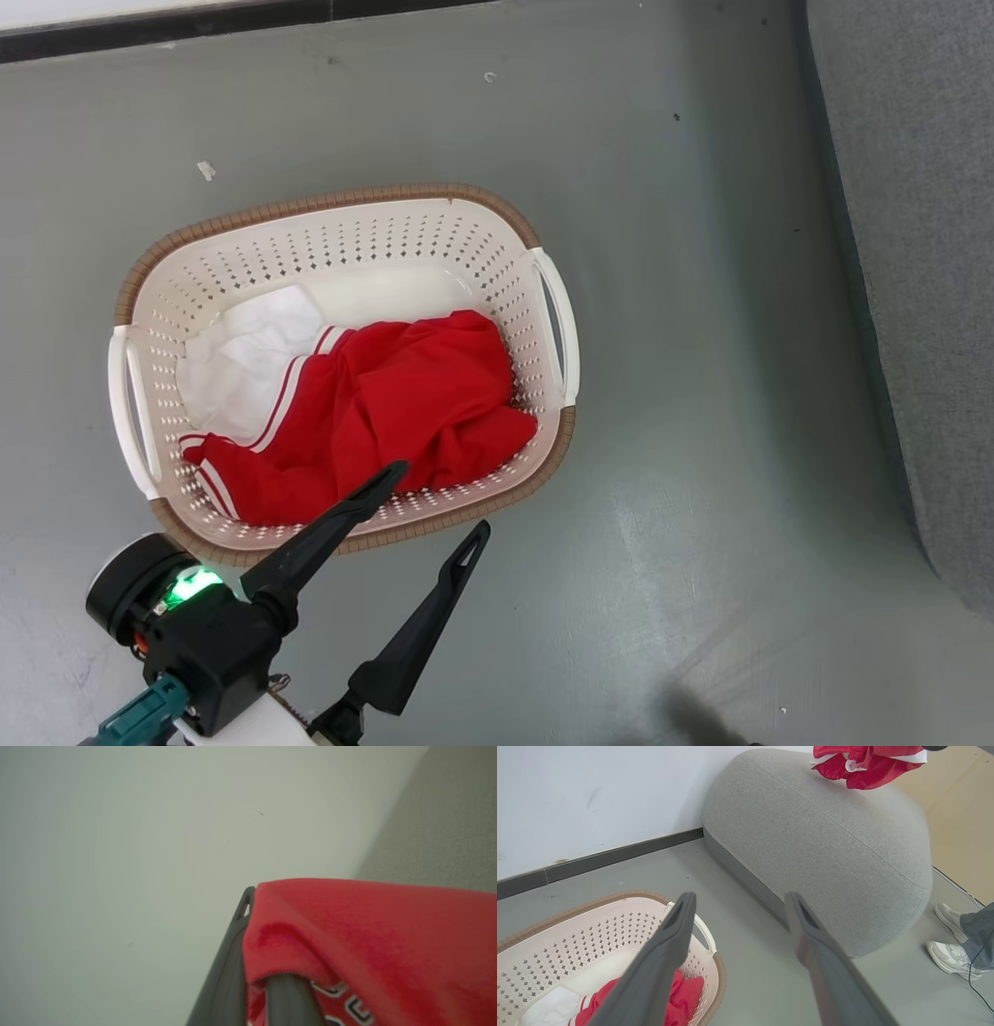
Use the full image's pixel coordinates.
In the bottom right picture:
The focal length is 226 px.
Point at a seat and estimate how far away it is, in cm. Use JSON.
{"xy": [819, 832], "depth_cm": 46.4}
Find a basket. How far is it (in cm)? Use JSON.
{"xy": [543, 947], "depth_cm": 29.3}
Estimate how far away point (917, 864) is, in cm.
44.5
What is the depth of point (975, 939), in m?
0.846
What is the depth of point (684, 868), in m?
0.666
